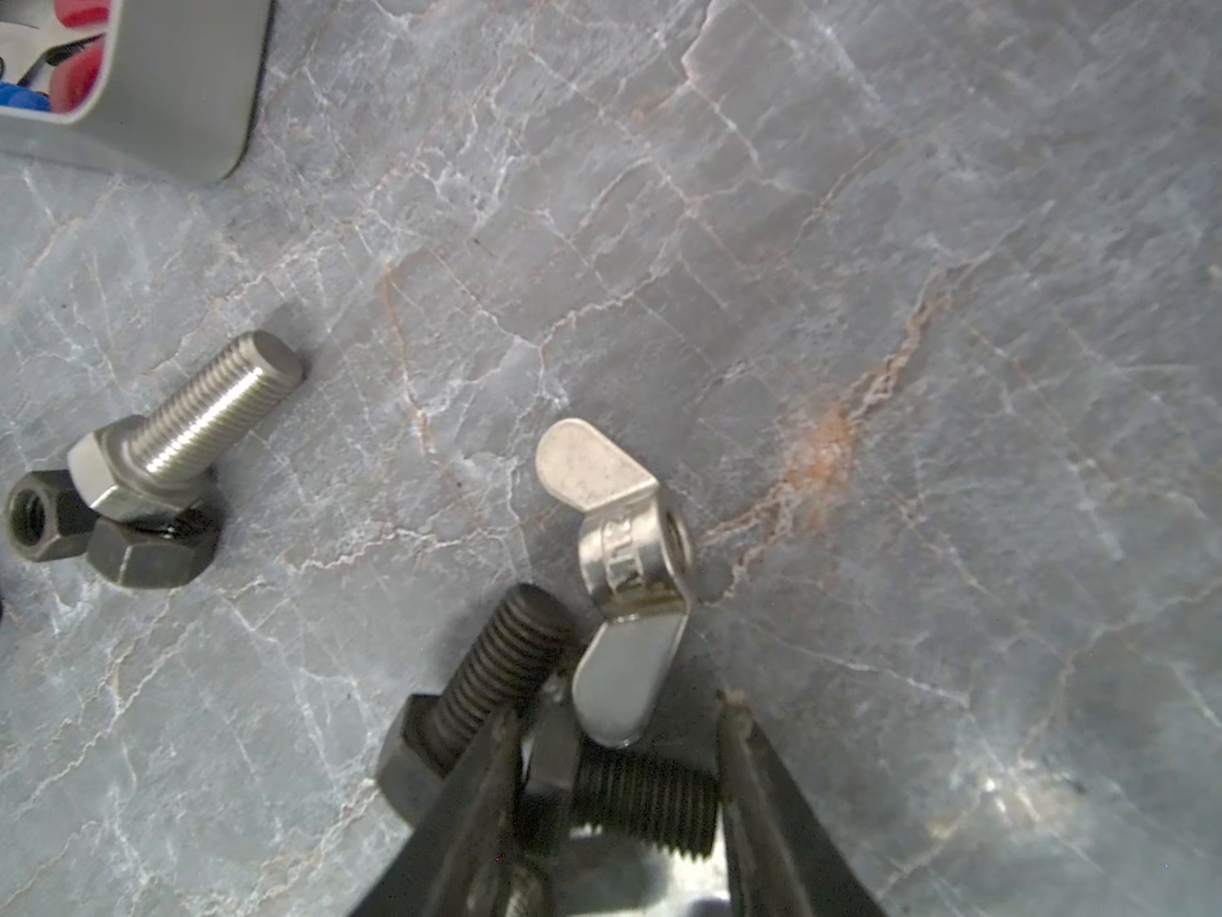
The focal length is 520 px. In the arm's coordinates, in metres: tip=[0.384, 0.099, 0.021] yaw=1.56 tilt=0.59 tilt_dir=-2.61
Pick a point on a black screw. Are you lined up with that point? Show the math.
Black screw: at (646, 801)
Where the gripper would land: (611, 736)
Offset right in the picture ≈ 0.007 m
Offset up in the picture ≈ -0.007 m
Picture right, in the arm's axes = (cos(yaw), sin(yaw)) = (cos(1.56), sin(1.56)) = (0.011, 1.000)
Picture up, in the arm's axes = (-sin(yaw), cos(yaw)) = (-1.000, 0.011)
Move = offset right × picture right + offset up × picture up = 0.007 × (0.011, 1.000) + (-0.007) × (-1.000, 0.011) = (0.007, 0.007) m
Goal = tip + move = (0.384, 0.099) + (0.007, 0.007) = (0.391, 0.106) m
Distance to move = √(0.007² + 0.007²) = 0.010 m
Lined up (within 0.02 m)? 0.010 < 0.02, so yes
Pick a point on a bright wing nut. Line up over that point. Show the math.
Bright wing nut: at (627, 571)
Where the gripper would land: (611, 736)
Offset right in the picture ≈ 0.006 m
Offset up in the picture ≈ 0.030 m
Picture right, in the arm's axes = (cos(yaw), sin(yaw)) = (cos(1.56), sin(1.56)) = (0.011, 1.000)
Picture up, in the arm's axes = (-sin(yaw), cos(yaw)) = (-1.000, 0.011)
Move = offset right × picture right + offset up × picture up = 0.006 × (0.011, 1.000) + 0.030 × (-1.000, 0.011) = (-0.030, 0.006) m
Goal = tip + move = (0.384, 0.099) + (-0.030, 0.006) = (0.354, 0.105) m
Distance to move = √((-0.030)² + 0.006²) = 0.031 m
Already lined up (within 0.02 m)? 0.031 ≥ 0.02, so no
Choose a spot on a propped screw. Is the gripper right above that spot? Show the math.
Propped screw: at (182, 444)
Where the gripper would land: (611, 736)
Offset right in the picture ≈ -0.101 m
Offset up in the picture ≈ 0.052 m
Picture right, in the arm's axes = (cos(yaw), sin(yaw)) = (cos(1.56), sin(1.56)) = (0.011, 1.000)
Picture up, in the arm's axes = (-sin(yaw), cos(yaw)) = (-1.000, 0.011)
Move = offset right × picture right + offset up × picture up = -0.101 × (0.011, 1.000) + 0.052 × (-1.000, 0.011) = (-0.053, -0.100) m
Goal = tip + move = (0.384, 0.099) + (-0.053, -0.100) = (0.331, -0.001) m
Distance to move = √((-0.053)² + (-0.100)²) = 0.113 m
Lined up (within 0.02 m)? 0.113 ≥ 0.02, so no
